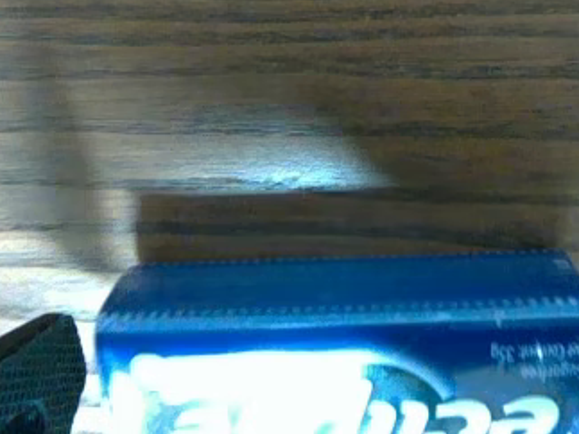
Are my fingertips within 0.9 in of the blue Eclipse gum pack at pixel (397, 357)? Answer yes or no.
yes

